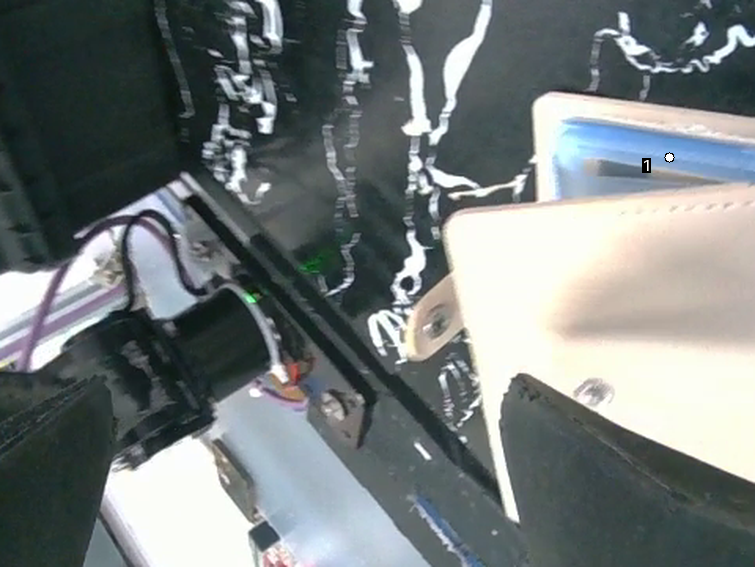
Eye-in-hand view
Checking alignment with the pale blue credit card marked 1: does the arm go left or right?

Right, that's it.

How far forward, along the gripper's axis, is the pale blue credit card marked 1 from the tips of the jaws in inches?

1.5in or so.

